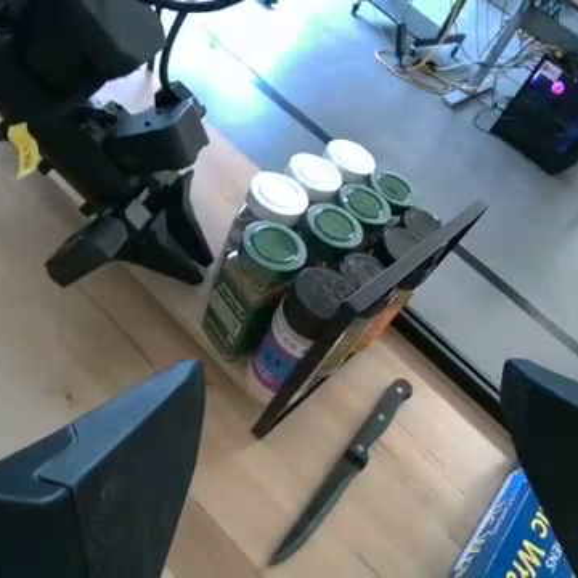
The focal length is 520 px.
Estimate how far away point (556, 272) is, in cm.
231.1
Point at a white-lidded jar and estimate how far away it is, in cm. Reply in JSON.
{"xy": [313, 170], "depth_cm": 41.1}
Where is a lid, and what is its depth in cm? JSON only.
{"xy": [320, 291], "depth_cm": 32.5}
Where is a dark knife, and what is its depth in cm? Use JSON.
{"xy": [352, 463], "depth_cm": 43.0}
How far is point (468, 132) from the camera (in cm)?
289.8
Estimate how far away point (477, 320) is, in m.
1.90
